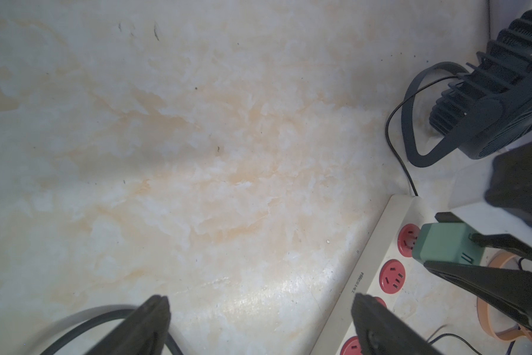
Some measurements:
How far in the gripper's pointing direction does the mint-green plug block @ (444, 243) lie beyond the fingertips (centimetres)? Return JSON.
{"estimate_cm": 7.4}
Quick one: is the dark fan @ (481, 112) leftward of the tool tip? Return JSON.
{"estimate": false}
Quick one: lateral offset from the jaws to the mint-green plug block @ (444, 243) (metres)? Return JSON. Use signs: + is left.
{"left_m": -0.171}
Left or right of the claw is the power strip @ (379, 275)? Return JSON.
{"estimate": "right"}
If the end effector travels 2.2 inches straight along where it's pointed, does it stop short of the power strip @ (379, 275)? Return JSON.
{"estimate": true}
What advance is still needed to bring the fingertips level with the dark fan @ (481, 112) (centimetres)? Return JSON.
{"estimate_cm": 12.7}
